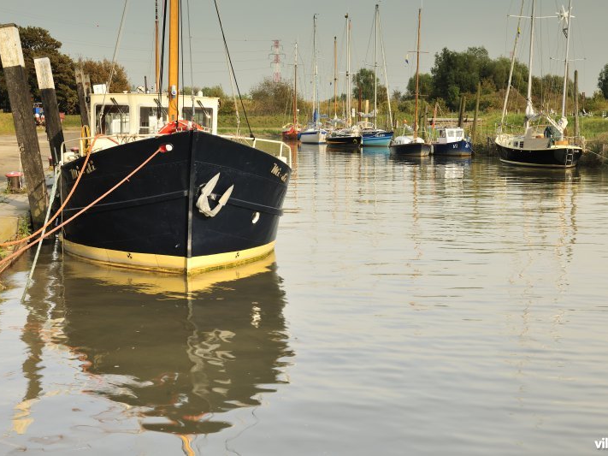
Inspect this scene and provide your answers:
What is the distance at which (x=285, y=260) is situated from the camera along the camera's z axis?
15.1 metres

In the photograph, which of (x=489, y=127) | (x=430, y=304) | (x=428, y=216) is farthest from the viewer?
(x=489, y=127)

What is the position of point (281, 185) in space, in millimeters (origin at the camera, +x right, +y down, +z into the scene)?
(-387, -746, 14759)

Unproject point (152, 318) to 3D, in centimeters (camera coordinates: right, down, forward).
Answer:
(-187, 112, 1051)

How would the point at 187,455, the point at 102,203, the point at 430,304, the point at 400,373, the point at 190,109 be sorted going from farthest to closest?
the point at 190,109 → the point at 102,203 → the point at 430,304 → the point at 400,373 → the point at 187,455

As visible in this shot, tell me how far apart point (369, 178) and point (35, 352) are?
28945mm

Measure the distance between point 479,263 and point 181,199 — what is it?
5.32m

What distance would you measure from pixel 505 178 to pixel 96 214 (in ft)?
87.8

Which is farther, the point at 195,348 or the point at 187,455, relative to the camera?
the point at 195,348

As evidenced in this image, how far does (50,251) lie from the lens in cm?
1599

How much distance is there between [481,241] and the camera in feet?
56.4

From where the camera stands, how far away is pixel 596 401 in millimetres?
7318

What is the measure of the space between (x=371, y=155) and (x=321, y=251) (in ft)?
156

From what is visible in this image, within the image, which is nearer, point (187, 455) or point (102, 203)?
point (187, 455)

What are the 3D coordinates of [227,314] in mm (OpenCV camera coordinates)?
(-984, 1105, 10838)

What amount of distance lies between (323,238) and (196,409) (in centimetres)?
1076

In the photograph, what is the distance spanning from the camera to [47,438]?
655 cm

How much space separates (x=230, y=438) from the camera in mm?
6585

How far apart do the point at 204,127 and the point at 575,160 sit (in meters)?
31.2

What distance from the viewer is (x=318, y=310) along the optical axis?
11.0m

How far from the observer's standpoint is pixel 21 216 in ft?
53.1

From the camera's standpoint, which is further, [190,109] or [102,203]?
[190,109]

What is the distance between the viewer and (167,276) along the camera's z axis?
1308 centimetres
